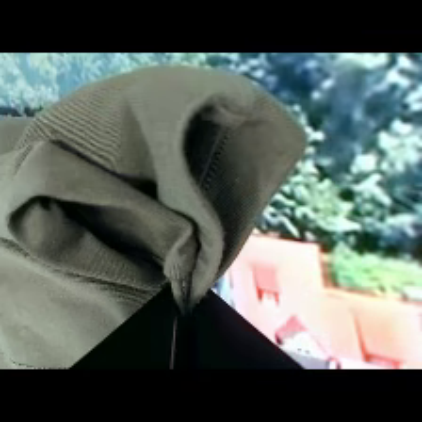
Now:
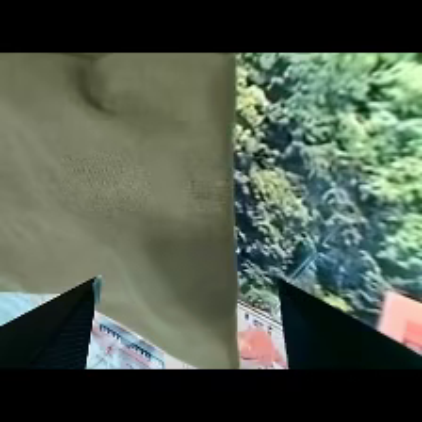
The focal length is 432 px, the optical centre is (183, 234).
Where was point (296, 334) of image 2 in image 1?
on the gripper
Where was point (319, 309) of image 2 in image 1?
on the gripper
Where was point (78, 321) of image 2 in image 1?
on the gripper
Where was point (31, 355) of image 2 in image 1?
on the gripper
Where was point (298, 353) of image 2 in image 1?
on the gripper
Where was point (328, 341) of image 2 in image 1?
on the gripper
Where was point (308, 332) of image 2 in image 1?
on the gripper
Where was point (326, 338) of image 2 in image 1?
on the gripper
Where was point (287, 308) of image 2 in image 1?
on the gripper
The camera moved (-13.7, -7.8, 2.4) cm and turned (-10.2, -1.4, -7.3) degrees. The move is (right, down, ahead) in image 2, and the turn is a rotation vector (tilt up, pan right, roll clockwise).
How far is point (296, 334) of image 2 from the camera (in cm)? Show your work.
Match in image 1: it moves with the camera, so can't triangulate
Estimated depth ≈ 17.1 cm
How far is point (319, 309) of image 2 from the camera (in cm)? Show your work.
Match in image 1: it moves with the camera, so can't triangulate
Estimated depth ≈ 16.1 cm
